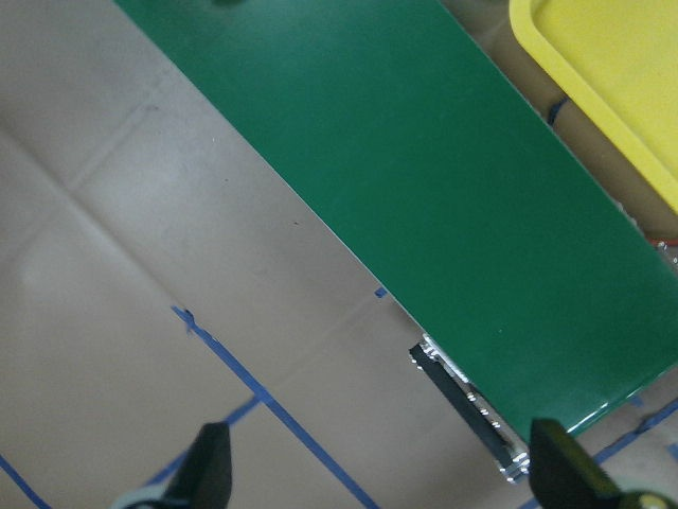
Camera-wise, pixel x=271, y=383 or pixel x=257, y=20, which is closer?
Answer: Pixel x=257, y=20 is closest.
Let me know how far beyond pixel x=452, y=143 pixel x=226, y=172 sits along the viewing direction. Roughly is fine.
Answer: Pixel x=226, y=172 is 0.09 metres farther back.
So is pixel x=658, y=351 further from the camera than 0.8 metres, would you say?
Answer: no
